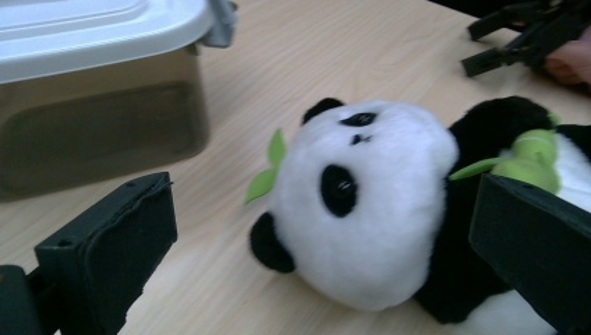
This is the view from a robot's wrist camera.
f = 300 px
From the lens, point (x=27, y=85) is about 18.2cm away.
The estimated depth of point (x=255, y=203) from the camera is 26.0cm.
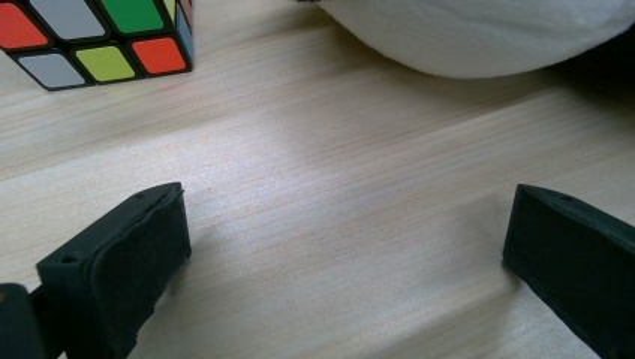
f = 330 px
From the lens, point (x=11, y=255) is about 9.7cm away.
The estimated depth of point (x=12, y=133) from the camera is 11.5cm.
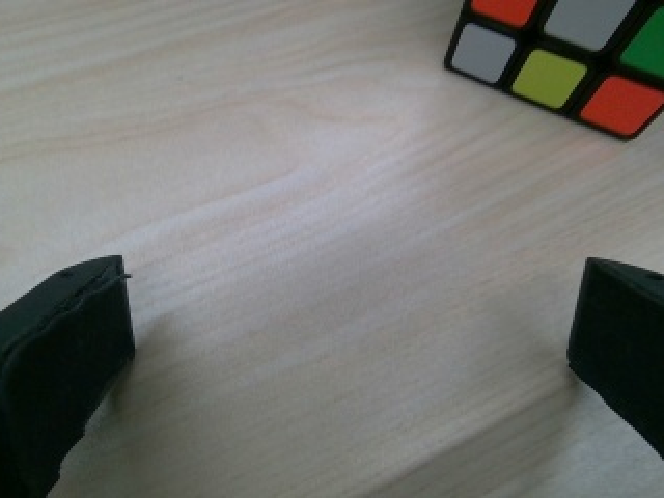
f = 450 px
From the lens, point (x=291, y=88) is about 13.1cm away.
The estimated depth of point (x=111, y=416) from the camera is 9.0cm.
